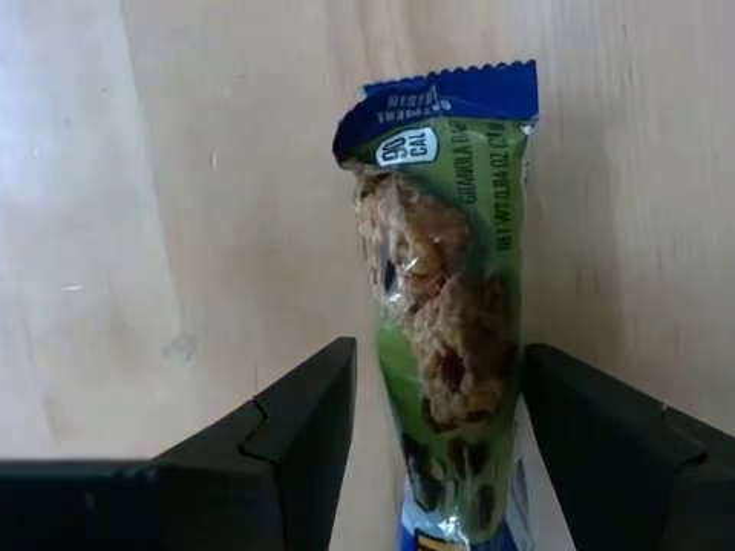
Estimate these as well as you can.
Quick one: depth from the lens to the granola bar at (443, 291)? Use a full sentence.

The granola bar at (443, 291) sits 83 mm from the camera.

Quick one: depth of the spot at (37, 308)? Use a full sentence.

The spot at (37, 308) sits 131 mm from the camera.

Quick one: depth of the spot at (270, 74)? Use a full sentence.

The spot at (270, 74) sits 108 mm from the camera.

